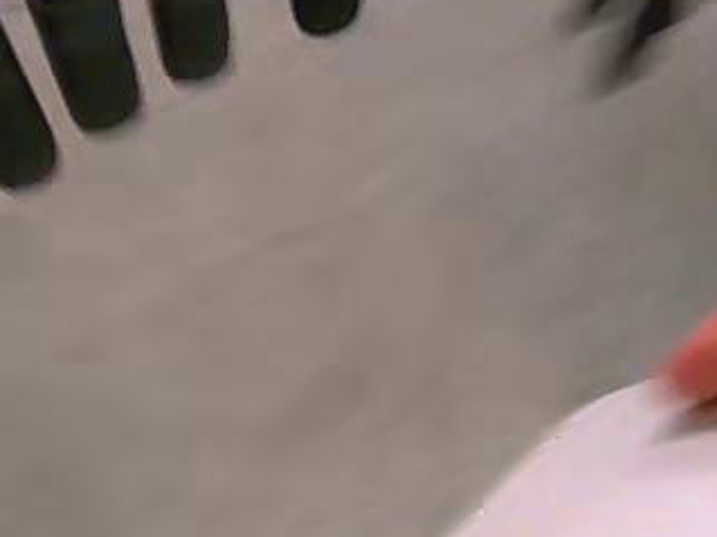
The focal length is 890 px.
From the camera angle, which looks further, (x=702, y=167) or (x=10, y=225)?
(x=702, y=167)

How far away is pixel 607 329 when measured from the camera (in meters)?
0.98

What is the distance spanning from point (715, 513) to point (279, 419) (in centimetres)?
33.3

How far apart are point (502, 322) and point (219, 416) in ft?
1.10

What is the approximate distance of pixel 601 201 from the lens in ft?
3.46

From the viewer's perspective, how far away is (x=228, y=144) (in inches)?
30.42

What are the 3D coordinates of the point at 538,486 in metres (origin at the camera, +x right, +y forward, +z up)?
(0.154, 0.748, -0.187)

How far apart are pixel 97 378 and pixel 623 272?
64.2 cm

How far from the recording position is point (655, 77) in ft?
4.04

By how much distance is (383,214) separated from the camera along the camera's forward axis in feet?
2.77

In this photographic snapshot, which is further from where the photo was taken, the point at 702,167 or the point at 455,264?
the point at 702,167

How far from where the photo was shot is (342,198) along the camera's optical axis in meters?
0.82

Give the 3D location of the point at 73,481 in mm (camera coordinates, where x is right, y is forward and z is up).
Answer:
(-195, 588, -146)

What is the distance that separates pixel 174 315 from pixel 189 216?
0.09m

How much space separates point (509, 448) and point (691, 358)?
0.23m

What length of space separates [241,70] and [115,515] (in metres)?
0.42

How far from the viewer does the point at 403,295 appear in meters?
0.82

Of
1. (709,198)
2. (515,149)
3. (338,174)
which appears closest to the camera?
(338,174)

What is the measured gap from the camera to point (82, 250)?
65.6 cm

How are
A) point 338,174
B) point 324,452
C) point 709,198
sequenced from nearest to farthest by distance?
point 324,452, point 338,174, point 709,198

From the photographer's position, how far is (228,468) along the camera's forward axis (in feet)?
2.15

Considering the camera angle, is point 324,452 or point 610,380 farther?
point 610,380

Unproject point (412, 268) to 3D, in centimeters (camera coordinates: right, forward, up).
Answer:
(5.1, 84.2, -0.1)
